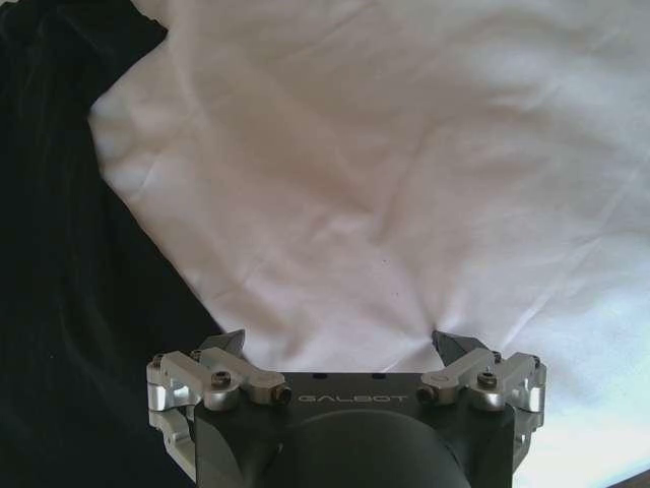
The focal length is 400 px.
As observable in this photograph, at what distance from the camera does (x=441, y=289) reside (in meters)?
0.22

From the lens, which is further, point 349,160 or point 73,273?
point 73,273

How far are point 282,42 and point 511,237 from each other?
21.5cm

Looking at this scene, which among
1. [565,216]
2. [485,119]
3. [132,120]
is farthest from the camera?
[132,120]

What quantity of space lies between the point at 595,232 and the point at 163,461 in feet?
0.91

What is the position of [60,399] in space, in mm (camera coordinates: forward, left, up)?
(256, 170, -100)

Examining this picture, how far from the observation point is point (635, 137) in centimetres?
21.0

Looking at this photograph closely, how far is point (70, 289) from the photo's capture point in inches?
11.12

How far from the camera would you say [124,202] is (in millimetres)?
309

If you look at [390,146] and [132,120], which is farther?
[132,120]

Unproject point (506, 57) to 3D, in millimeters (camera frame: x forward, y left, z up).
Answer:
(245, -115, 117)

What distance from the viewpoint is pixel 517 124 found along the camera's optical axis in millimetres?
231

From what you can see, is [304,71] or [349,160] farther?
[304,71]

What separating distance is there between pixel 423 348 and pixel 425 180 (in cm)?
9.6

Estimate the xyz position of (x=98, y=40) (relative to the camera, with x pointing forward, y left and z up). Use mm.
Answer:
(375, 213, 197)

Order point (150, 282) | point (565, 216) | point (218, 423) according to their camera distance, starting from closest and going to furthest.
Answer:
point (218, 423) → point (565, 216) → point (150, 282)

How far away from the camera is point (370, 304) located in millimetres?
224

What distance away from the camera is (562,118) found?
224mm

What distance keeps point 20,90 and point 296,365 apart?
1.295ft

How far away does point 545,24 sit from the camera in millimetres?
241

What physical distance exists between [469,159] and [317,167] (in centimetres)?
9.2

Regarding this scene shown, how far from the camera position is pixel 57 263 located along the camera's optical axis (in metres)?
0.30
